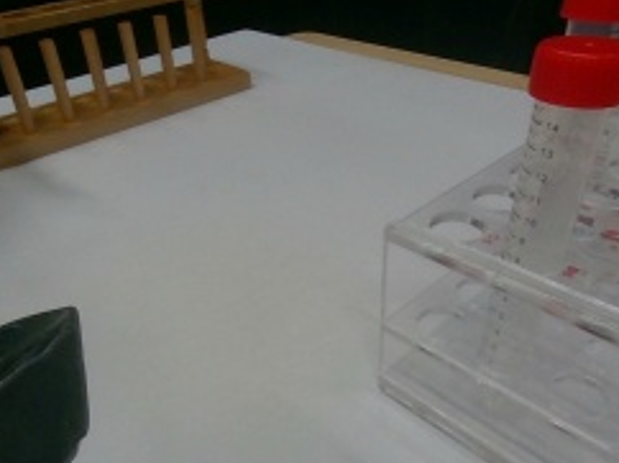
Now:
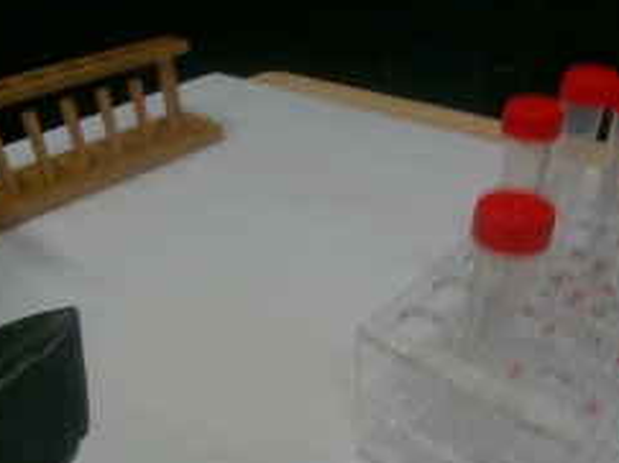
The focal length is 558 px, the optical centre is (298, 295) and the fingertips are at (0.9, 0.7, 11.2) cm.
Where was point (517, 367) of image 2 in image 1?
[574, 269]
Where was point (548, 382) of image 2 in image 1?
[611, 287]
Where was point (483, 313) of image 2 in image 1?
[537, 192]
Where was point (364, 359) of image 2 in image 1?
[390, 268]
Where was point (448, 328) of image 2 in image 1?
[491, 231]
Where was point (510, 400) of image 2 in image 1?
[565, 301]
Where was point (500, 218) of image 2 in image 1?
[566, 61]
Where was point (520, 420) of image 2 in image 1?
[577, 324]
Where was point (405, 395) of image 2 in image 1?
[434, 318]
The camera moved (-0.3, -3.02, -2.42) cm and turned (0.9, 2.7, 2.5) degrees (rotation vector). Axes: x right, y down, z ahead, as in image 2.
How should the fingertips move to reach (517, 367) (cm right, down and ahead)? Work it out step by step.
Match in image 1: (574, 269)
Lens distortion: small
Corrected for the turn = (574, 269) rotated by (-0.9, -2.7, -2.5) degrees = (541, 267)
Shift in y = 267 − 367 = -100 px
Pixels from centre = 267 − 295 = -28 px
Depth = (focal length × move down − pixels from centre × move ahead) / shift = (558 × (-3.02) − (-28) × (-2.42)) / (-100) = (-1685.16 − 67.76) / (-100) = -1752.92 / (-100) = 17.5 cm
Right of the camera = (x − centre x) × depth / focal length = (517 − 298) × 17.5 / 558 = 6.9 cm
Down from the camera = (y − centre y) × depth / focal length = (367 − 295) × 17.5 / 558 = 2.3 cm
From the fingertips = (right, down, depth) − fingertips = (6.9, 2.3, 17.5) − (0.9, 0.7, 11.2) = (6.0, 1.6, 6.3) cm
Between the fingers? no
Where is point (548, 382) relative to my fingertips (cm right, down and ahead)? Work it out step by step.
Match in image 1: (611, 287)
Lens distortion: small
Corrected for the turn = (611, 287) rotated by (-0.9, -2.7, -2.5) degrees = (577, 283)
Shift in y = 283 − 382 = -99 px
Pixels from centre = 283 − 295 = -12 px
Depth = (focal length × move down − pixels from centre × move ahead) / shift = (558 × (-3.02) − (-12) × (-2.42)) / (-99) = (-1685.16 − 29.04) / (-99) = -1714.2 / (-99) = 17.3 cm
Right of the camera = (x − centre x) × depth / focal length = (548 − 298) × 17.3 / 558 = 7.8 cm
Down from the camera = (y − centre y) × depth / focal length = (382 − 295) × 17.3 / 558 = 2.7 cm
From the fingertips = (right, down, depth) − fingertips = (7.8, 2.7, 17.3) − (0.9, 0.7, 11.2) = (6.9, 2.0, 6.1) cm
Between the fingers? no
